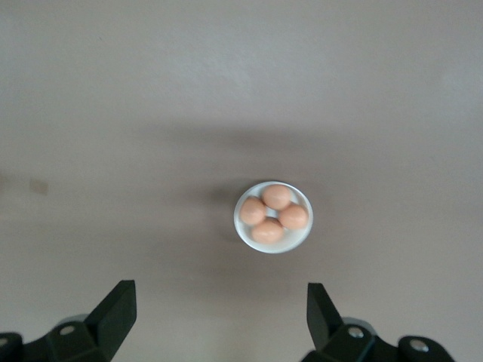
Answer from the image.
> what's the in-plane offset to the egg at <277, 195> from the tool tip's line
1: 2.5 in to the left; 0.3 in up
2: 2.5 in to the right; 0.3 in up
2
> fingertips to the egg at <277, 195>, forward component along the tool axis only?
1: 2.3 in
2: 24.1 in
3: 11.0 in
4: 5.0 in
3
